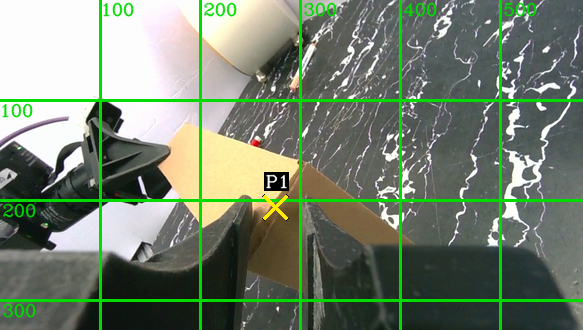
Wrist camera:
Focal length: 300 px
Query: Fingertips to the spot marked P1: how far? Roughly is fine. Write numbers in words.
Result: Four millimetres.
